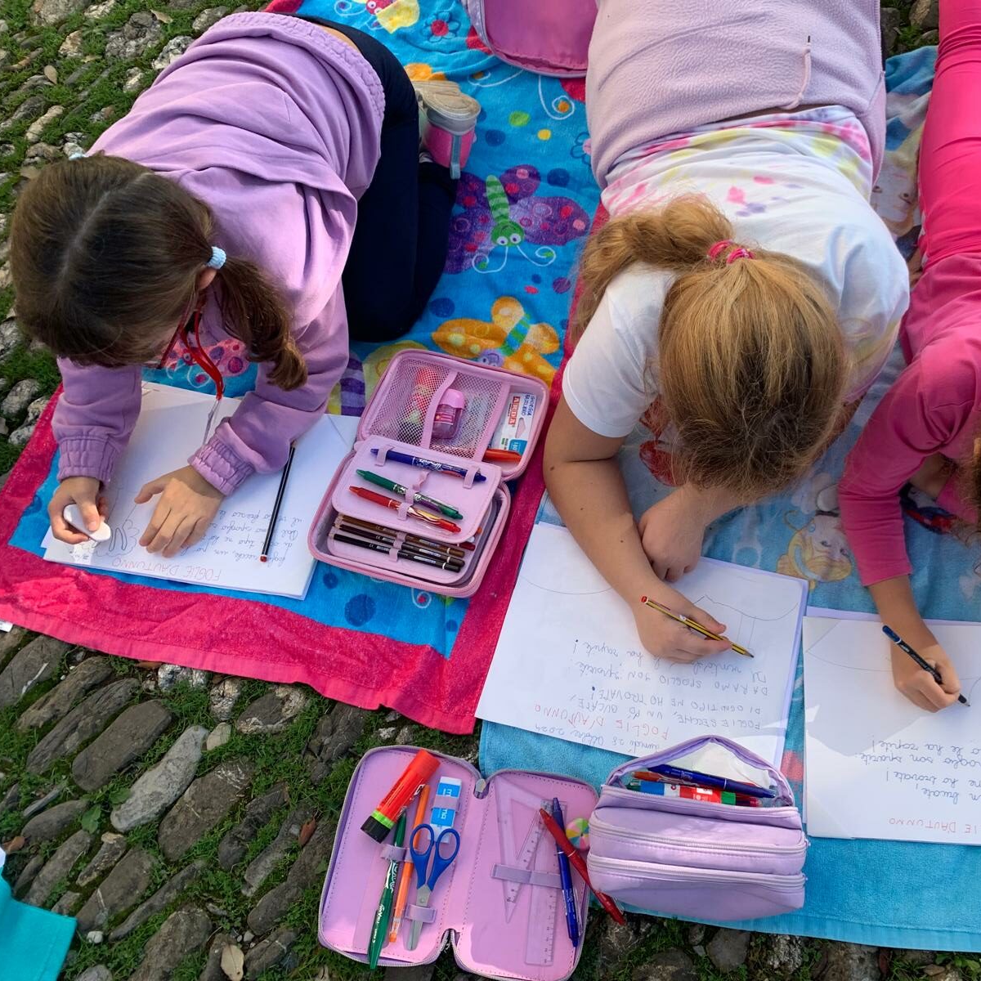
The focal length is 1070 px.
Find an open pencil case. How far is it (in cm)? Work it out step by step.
Pixel: (455, 448)
Endpoints: (367, 573), (494, 369)
Span in pixels = √((494 - 367)² + (573 - 369)²) = 240 px
Physical span ≈ 25.2 cm
Distance = focal length · physical span / span in pixels = 1070 · 25.2 / 240 = 112.3 cm
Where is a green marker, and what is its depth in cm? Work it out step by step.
Pixel: (385, 902)
Endpoints: (370, 969), (403, 813)
Span in pixels = √((403 - 370)² + (969 - 813)²) = 159 px
Physical span ≈ 14.4 cm
Distance = focal length · physical span / span in pixels = 1070 · 14.4 / 159 = 96.9 cm
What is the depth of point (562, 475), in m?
1.094
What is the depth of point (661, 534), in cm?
107.0
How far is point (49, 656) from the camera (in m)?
1.102
